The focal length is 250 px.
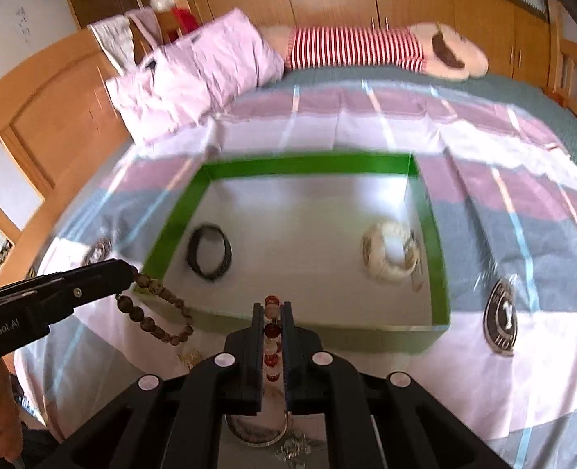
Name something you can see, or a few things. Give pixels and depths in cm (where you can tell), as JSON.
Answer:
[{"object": "brown beads", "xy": [163, 310], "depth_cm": 21.9}, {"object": "black bangle", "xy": [210, 252]}]

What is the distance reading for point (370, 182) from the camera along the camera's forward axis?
0.304 m

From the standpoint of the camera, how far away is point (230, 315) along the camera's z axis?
0.177 metres

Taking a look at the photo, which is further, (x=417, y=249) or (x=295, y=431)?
(x=417, y=249)

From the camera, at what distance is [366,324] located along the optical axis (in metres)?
0.221

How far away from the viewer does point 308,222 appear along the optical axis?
316 millimetres

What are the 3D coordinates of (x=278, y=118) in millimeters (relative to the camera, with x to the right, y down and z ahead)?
(-20, -267, 535)

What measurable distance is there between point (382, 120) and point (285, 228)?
33.9 centimetres

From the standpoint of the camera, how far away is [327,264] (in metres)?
0.273

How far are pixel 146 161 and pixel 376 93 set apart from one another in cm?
61.6

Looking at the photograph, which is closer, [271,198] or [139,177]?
[271,198]

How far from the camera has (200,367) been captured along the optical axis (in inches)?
2.78

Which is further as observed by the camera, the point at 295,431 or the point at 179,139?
the point at 179,139

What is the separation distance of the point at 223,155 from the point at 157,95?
37.9 cm

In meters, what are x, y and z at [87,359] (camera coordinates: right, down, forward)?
(-0.277, 0.171, 0.233)

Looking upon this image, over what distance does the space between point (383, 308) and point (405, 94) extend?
57.9 cm

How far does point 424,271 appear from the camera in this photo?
0.214 metres

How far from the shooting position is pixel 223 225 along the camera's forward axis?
0.341 m
